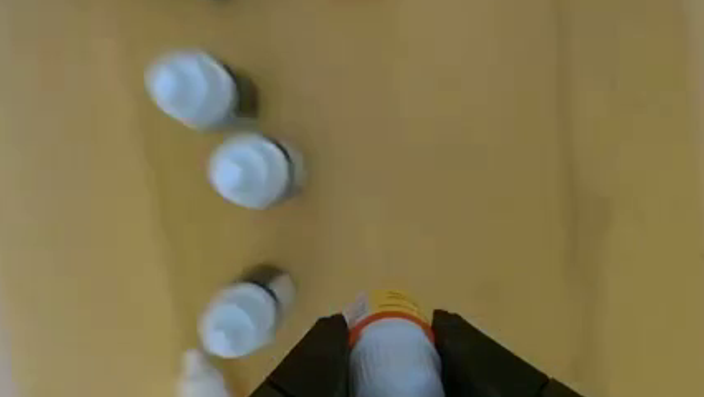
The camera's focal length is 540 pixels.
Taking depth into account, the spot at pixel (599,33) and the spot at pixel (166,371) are 172 mm apart.
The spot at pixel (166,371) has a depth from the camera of 179 mm.
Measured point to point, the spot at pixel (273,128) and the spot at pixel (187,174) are 32 mm apart.
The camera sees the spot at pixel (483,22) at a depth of 157 mm.
